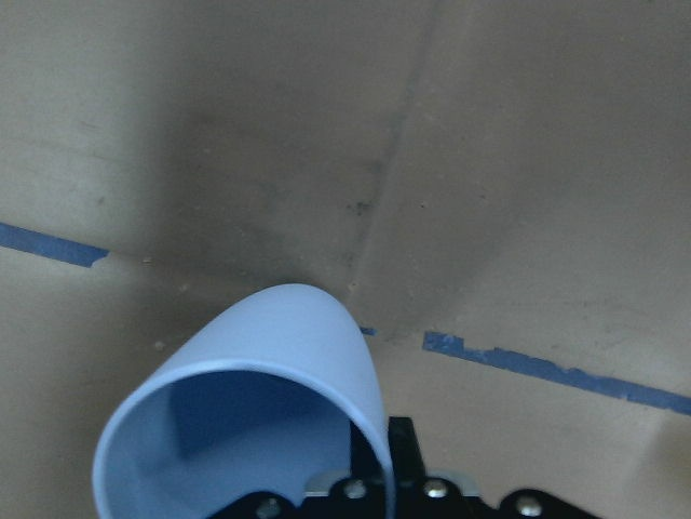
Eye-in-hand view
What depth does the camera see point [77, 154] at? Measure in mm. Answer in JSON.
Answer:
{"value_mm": 204}
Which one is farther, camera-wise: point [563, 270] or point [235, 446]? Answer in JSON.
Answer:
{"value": "point [563, 270]"}
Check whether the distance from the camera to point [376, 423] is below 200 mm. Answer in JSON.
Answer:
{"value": true}
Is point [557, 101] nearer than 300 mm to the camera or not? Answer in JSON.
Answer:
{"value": true}
